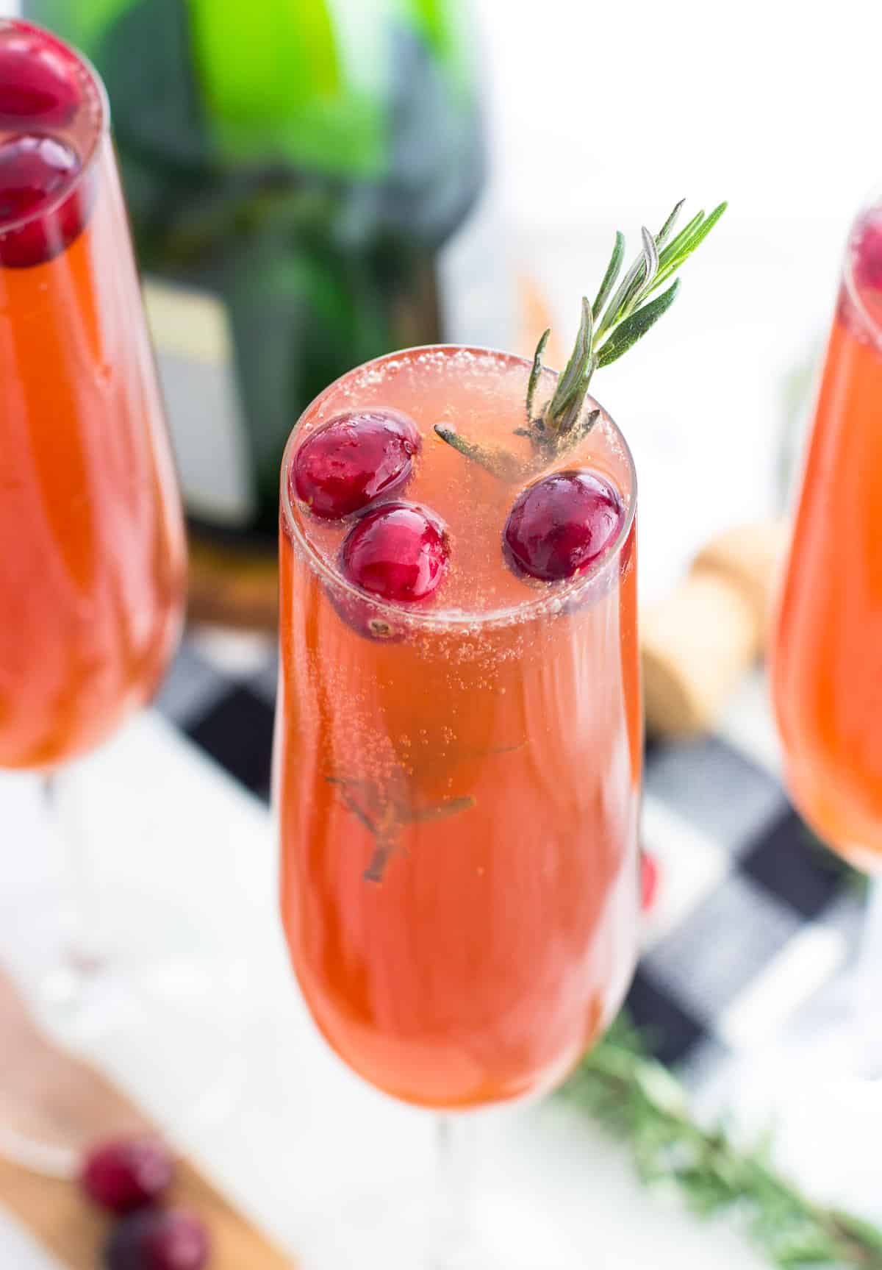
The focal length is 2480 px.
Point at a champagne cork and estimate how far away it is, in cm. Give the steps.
Position in the image: (710, 630)
Edge pixels: (656, 735), (763, 523)
Size in the image = sqrt((763 - 656)**2 + (735 - 523)**2) = 237 px
Physical size ~ 5.0 cm
Distance from the camera = focal length * physical size / size in the image = 2480 * 5.0 / 237 = 52.3 cm
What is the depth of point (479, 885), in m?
0.36
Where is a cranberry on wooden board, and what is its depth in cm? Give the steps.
Position in the image: (127, 1174)
Edge pixels: (81, 1184), (173, 1163)
Size in the image = sqrt((173 - 81)**2 + (1184 - 1163)**2) = 94 px
Physical size ~ 1.7 cm
Distance from the camera = focal length * physical size / size in the image = 2480 * 1.7 / 94 = 44.9 cm
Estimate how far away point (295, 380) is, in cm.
55.3
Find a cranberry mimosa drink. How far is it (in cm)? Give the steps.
Position in the image: (466, 709)
Edge pixels: (436, 1257), (618, 237)
Size in the image = sqrt((618 - 436)**2 + (1257 - 237)**2) = 1036 px
Physical size ~ 14.7 cm
Distance from the camera = focal length * physical size / size in the image = 2480 * 14.7 / 1036 = 35.2 cm
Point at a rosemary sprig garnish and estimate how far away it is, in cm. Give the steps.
Position in the image: (603, 334)
Edge pixels: (494, 471), (719, 204)
Size in the image = sqrt((719 - 494)**2 + (471 - 204)**2) = 349 px
Physical size ~ 4.8 cm
Distance from the camera = focal length * physical size / size in the image = 2480 * 4.8 / 349 = 34.1 cm
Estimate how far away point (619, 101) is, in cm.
64.7
